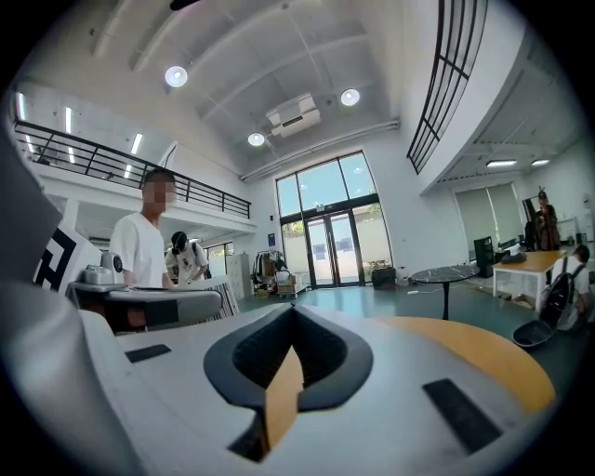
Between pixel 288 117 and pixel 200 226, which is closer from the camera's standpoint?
pixel 288 117

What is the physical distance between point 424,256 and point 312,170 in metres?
4.46

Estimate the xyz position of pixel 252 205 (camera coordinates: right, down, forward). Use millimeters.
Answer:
(-1688, -1300, 5498)

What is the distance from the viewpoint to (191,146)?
131.18 inches

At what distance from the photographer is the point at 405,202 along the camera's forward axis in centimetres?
322.6

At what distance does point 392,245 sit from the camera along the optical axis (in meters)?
3.34

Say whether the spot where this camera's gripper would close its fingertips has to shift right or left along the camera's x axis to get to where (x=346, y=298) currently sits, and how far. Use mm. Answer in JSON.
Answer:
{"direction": "right", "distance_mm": 1228}

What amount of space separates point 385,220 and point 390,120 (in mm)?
3280

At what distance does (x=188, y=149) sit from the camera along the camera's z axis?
3358 mm

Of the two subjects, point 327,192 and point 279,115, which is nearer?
point 279,115

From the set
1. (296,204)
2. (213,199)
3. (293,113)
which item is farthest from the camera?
(296,204)

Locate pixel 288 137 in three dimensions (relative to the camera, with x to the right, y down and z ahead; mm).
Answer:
(-200, -3806, 4632)

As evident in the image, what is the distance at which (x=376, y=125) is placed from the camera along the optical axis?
3.23 metres

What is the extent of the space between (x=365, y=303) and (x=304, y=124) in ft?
16.47

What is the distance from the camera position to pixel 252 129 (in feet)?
13.40

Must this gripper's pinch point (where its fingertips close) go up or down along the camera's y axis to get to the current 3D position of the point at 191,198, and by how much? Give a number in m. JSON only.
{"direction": "up", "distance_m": 1.153}

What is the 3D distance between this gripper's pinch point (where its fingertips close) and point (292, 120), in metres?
4.21

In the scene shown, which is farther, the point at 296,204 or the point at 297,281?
the point at 296,204

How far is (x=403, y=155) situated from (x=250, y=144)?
532.7cm

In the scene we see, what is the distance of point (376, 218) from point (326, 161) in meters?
2.61

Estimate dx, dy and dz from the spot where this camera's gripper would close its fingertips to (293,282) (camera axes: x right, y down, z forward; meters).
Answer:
(-0.011, 1.146, 3.589)

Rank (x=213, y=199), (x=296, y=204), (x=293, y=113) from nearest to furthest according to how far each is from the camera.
(x=293, y=113) < (x=213, y=199) < (x=296, y=204)

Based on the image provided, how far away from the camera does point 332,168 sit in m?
4.49

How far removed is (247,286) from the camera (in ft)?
16.33

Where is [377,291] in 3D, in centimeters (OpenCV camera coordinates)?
(205.7, 131.5, 302.3)

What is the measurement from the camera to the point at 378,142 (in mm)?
3573

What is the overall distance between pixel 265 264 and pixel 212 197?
280.9 centimetres
